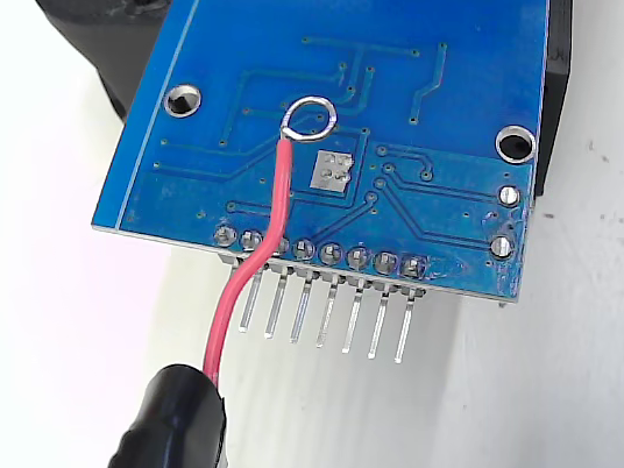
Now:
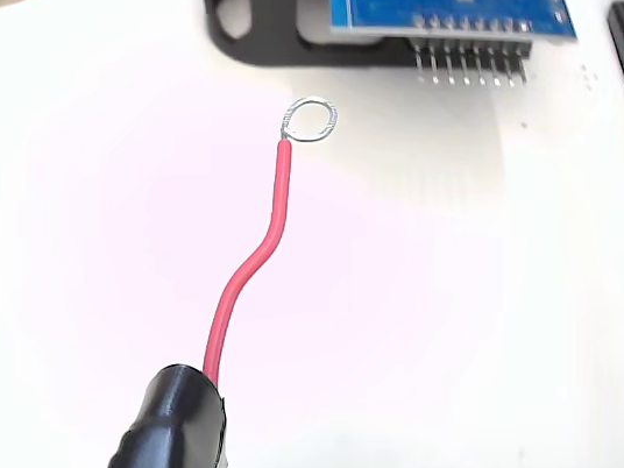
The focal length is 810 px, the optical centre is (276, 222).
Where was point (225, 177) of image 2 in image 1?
[74, 325]
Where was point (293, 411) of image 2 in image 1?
out of view
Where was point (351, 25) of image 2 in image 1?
[121, 227]
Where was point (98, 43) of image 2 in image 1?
out of view
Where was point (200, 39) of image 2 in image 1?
[105, 99]
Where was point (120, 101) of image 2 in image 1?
out of view
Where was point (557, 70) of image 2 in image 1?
[598, 216]
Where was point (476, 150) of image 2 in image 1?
[416, 352]
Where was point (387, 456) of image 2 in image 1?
out of view
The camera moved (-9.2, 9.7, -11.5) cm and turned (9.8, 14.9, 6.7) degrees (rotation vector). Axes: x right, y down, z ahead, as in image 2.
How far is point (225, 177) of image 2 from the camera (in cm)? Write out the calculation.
In image 1: (74, 325)
Lens distortion: too large to triangulate
Estimated depth: about 31.8 cm
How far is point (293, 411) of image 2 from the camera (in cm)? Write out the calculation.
In image 1: out of view, so can't triangulate
Estimated depth: about 26.9 cm
